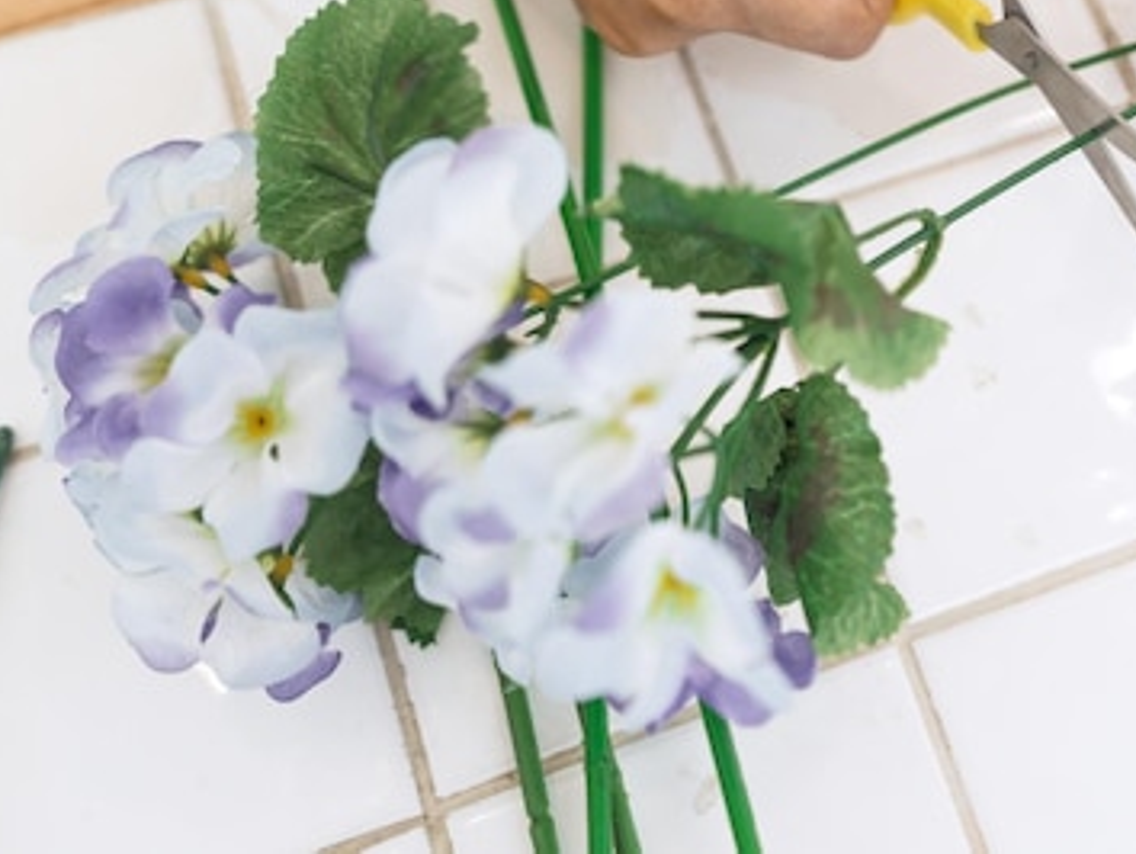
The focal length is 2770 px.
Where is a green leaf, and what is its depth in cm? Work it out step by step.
Pixel: (781, 261)
Edge pixels: (617, 187), (935, 354)
Span in the image = √((935 - 617)² + (354 - 187)²) = 359 px
Real span ≈ 7.2 cm
Distance from the camera = focal length · real span / span in the image = 2770 · 7.2 / 359 = 55.6 cm
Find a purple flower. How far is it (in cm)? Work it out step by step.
Pixel: (210, 598)
Edge pixels: (68, 483), (328, 672)
Span in the image = √((328 - 68)² + (672 - 483)²) = 321 px
Real span ≈ 7.3 cm
Distance from the camera = focal length · real span / span in the image = 2770 · 7.3 / 321 = 63.0 cm
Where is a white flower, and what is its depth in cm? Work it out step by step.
Pixel: (662, 630)
Edge pixels: (502, 653), (803, 637)
Span in the image = √((803 - 502)² + (653 - 637)²) = 301 px
Real span ≈ 6.1 cm
Distance from the camera = focal length · real span / span in the image = 2770 · 6.1 / 301 = 56.1 cm
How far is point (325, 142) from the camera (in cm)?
59.6
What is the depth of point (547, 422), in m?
0.54
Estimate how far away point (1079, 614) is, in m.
0.72
